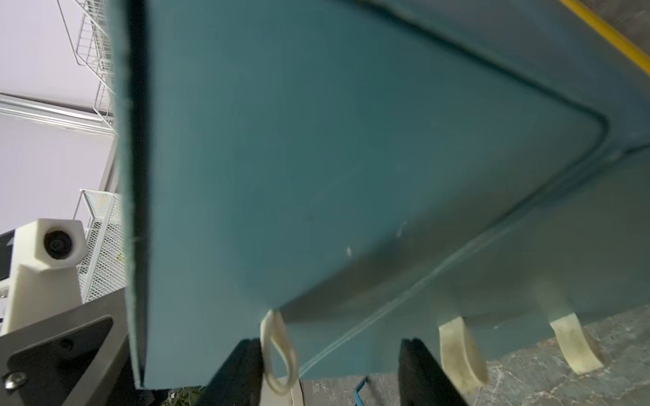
What's the distance from my viewpoint to point column 116, row 17?
(1) 3.9 centimeters
(2) 1.4 centimeters
(3) 0.8 centimeters
(4) 2.3 centimeters
(1) 3.9 centimeters
depth of point column 18, row 389
(1) 13.9 centimeters
(2) 7.2 centimeters
(1) 13.9 centimeters
Find the distance between point column 89, row 124 and the camera.
(1) 71.8 centimeters
(2) 124.6 centimeters
(1) 71.8 centimeters
What is the distance between the camera and point column 82, row 84?
(1) 131.7 centimeters
(2) 66.7 centimeters
(2) 66.7 centimeters
What is the distance between the camera and point column 631, row 378?
(1) 27.9 centimeters
(2) 16.6 centimeters
(3) 47.0 centimeters
(2) 16.6 centimeters
Which is at less depth: point column 628, row 397 or point column 219, row 201?
(1) point column 219, row 201
(2) point column 628, row 397
(1) point column 219, row 201
Please compute the straight-line distance between point column 82, row 84 and point column 89, row 124.
(1) 2.6 centimeters
(2) 16.0 centimeters
(3) 8.7 centimeters
(4) 4.8 centimeters
(3) 8.7 centimeters
